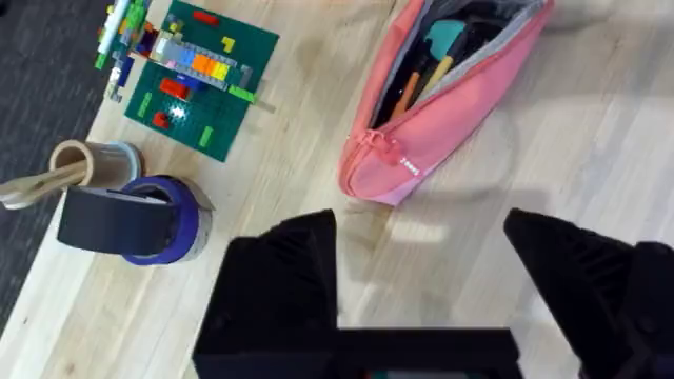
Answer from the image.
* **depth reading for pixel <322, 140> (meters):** 0.417
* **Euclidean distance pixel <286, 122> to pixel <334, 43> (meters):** 0.101
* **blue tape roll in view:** 1.
